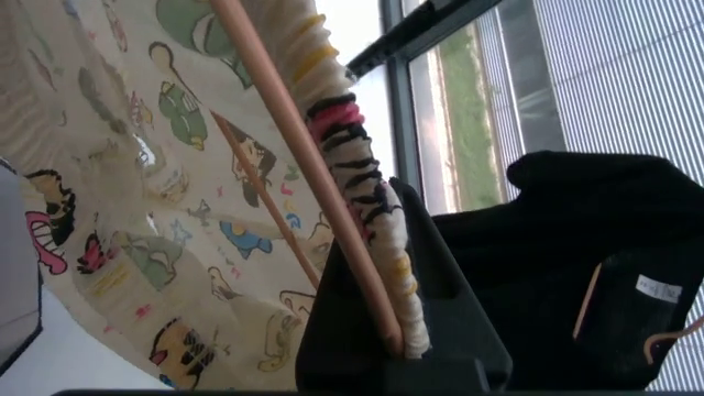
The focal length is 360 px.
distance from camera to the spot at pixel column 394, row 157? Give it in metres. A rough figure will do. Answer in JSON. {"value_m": 1.6}
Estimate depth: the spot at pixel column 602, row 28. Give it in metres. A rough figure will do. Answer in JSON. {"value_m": 1.1}
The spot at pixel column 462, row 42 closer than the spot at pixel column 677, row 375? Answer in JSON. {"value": false}
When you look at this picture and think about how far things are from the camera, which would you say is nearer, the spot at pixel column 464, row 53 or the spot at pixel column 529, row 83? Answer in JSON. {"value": "spot at pixel column 529, row 83"}
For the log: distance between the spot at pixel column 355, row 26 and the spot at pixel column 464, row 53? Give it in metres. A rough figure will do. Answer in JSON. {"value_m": 0.5}
